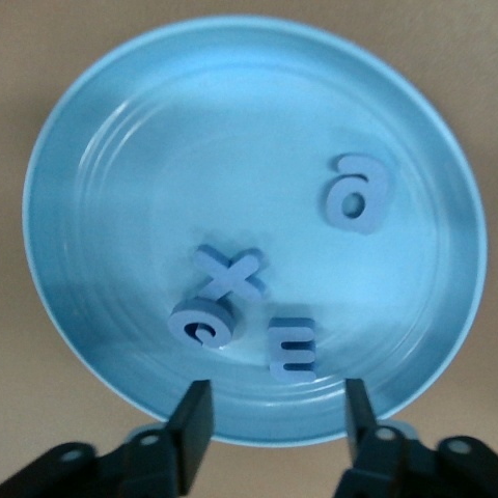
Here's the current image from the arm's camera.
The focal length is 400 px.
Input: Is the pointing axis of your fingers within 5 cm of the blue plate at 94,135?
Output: No
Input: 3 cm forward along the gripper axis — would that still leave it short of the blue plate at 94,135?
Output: No
